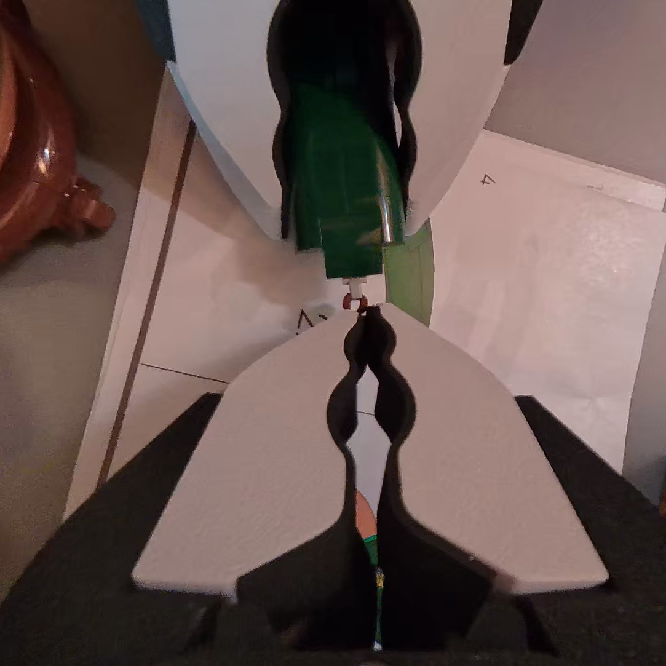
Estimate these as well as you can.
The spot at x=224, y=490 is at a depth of 0.076 m.
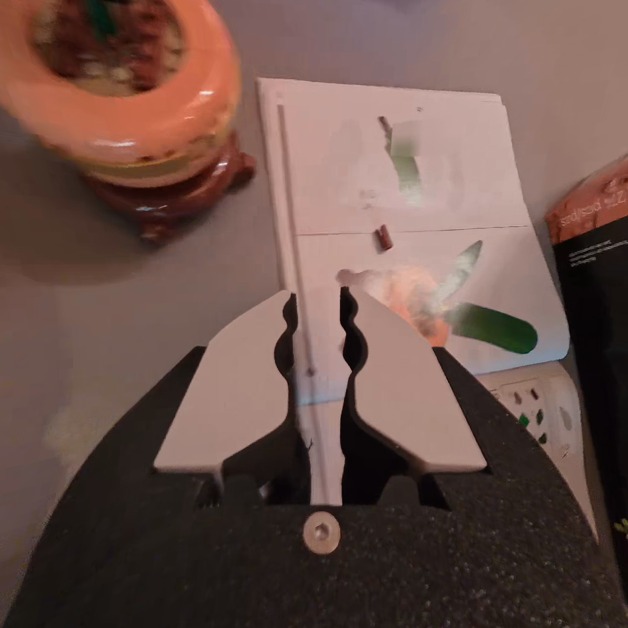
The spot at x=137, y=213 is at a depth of 0.149 m.
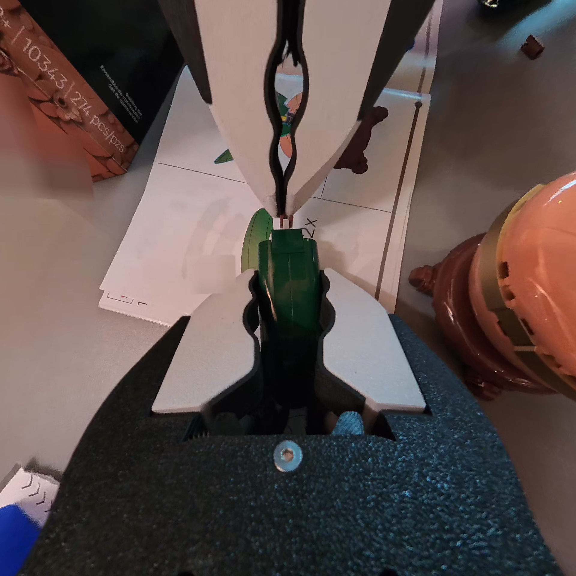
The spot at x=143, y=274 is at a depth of 0.156 m.
